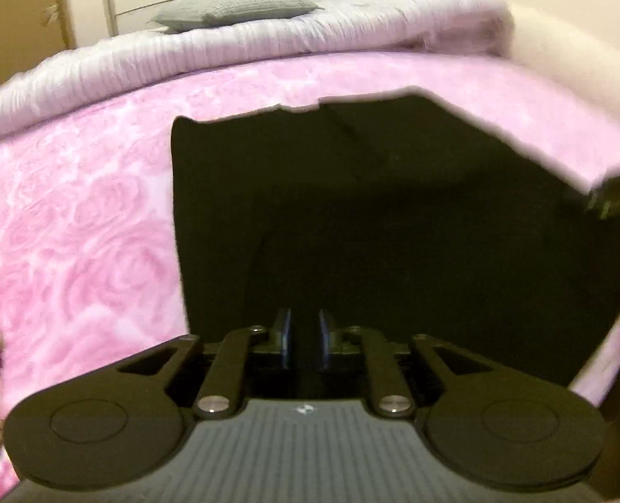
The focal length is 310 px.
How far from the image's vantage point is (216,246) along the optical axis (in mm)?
228

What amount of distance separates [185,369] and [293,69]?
710mm

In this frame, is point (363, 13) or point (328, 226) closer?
point (328, 226)

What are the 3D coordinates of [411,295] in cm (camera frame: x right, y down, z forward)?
(6.8, 3.0, 19.8)

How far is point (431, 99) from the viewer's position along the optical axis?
50.0cm

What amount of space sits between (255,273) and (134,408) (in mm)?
152

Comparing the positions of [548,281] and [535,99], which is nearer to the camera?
[548,281]

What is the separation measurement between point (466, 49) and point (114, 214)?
1.20 m

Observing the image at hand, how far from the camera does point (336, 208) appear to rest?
9.62 inches

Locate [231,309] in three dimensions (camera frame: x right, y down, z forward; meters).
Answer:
(-0.049, 0.036, 0.186)

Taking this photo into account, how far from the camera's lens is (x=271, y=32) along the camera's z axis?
0.62 m

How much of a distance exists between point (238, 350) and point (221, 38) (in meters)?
0.75

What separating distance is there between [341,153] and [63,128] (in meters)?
0.60

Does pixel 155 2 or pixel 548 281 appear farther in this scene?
pixel 155 2

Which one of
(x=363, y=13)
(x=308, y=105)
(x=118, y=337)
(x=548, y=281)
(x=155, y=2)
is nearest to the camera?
(x=118, y=337)

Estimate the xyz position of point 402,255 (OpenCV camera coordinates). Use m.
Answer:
(0.067, 0.003, 0.219)

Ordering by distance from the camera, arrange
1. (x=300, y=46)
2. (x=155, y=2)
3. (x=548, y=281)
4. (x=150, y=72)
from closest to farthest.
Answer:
(x=548, y=281) < (x=150, y=72) < (x=300, y=46) < (x=155, y=2)

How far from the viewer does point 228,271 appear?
8.21 inches

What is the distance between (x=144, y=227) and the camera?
0.25m

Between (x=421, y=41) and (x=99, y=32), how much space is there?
1897mm

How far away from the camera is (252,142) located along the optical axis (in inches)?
13.59

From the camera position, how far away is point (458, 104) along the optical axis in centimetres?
53.1

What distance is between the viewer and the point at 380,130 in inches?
14.67
